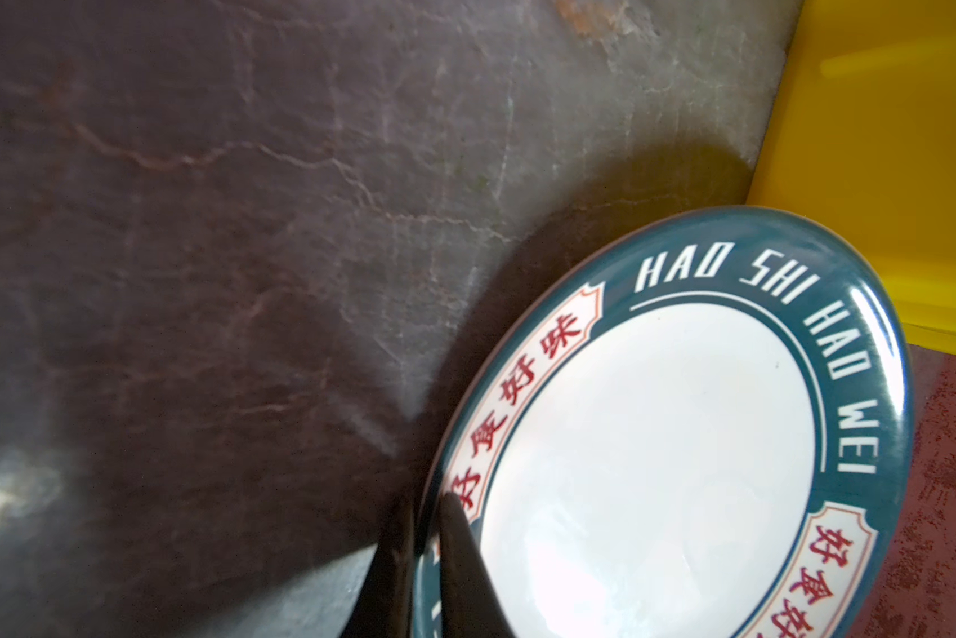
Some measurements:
Would a gripper starting at the left edge of the image have more or less risk of hitting the teal-banded plate @ (x=671, y=462) than one at the right edge?
Less
Which direction, right or left, would you tug the yellow plastic bin @ (x=863, y=164) to get it nearer the middle of the image?
Left
